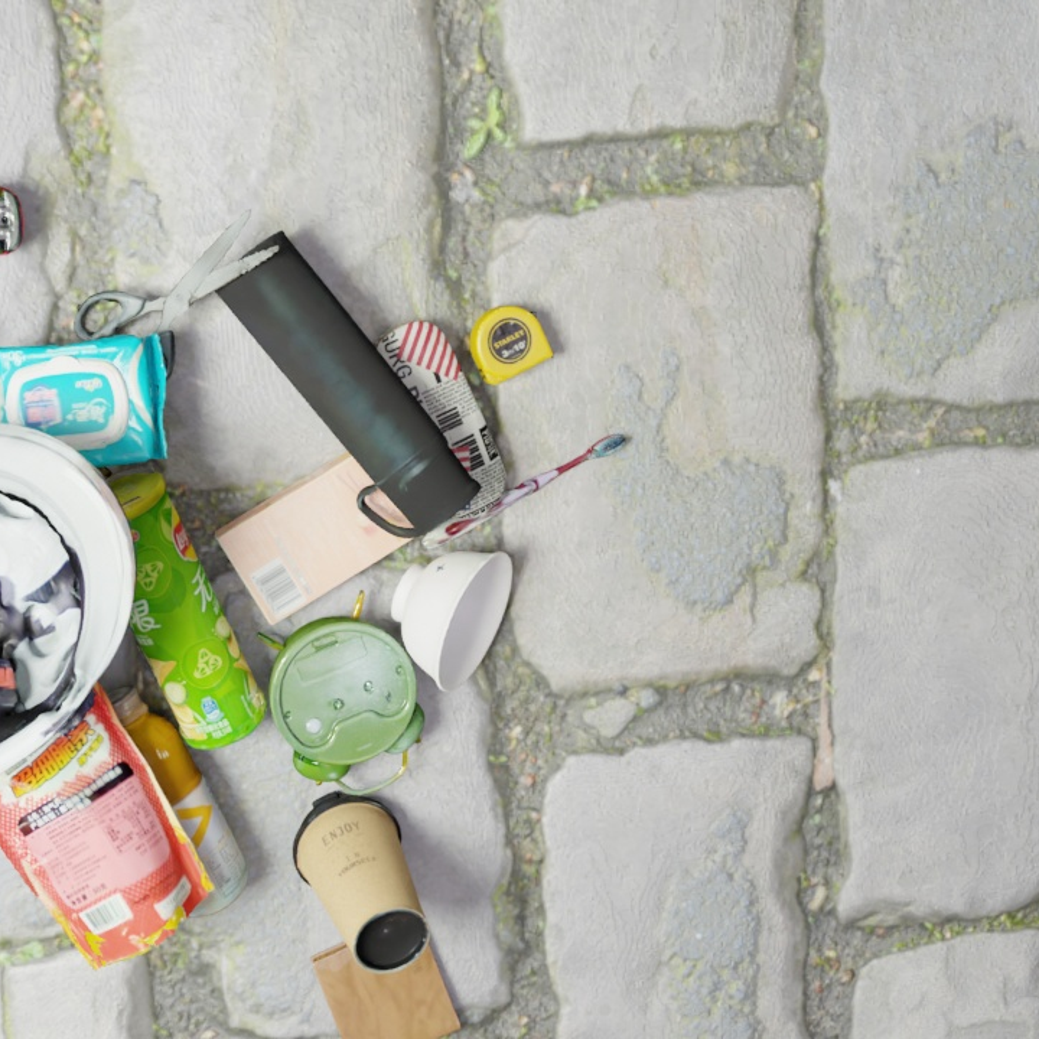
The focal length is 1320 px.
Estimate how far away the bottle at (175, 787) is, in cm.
104.0
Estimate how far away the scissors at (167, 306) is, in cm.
96.7
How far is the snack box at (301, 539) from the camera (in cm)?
104.5
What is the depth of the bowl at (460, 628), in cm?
104.6
